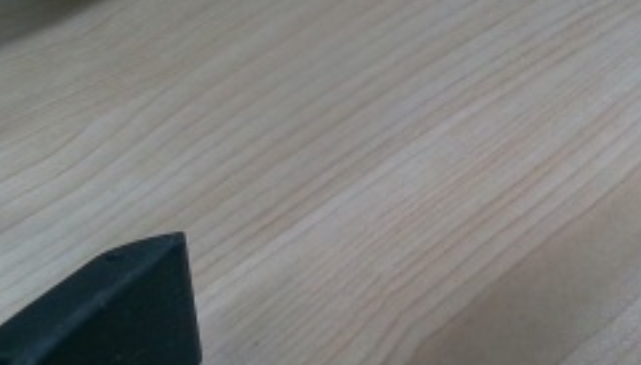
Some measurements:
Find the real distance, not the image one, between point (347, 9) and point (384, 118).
3.0 in
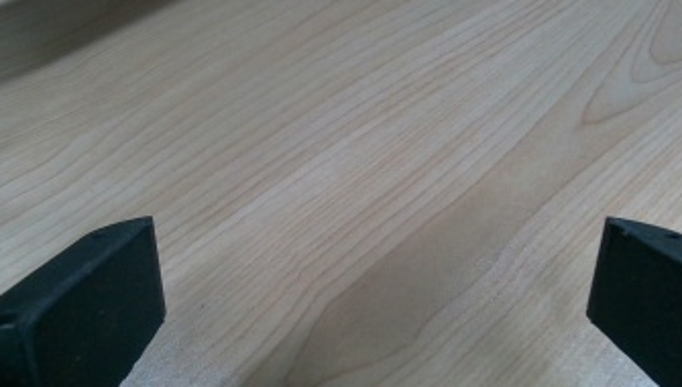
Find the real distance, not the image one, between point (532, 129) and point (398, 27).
4.3 in
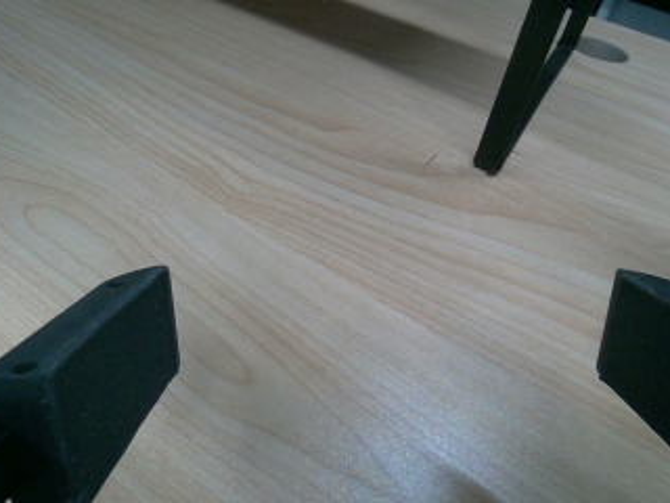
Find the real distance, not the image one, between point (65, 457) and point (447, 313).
5.6 in
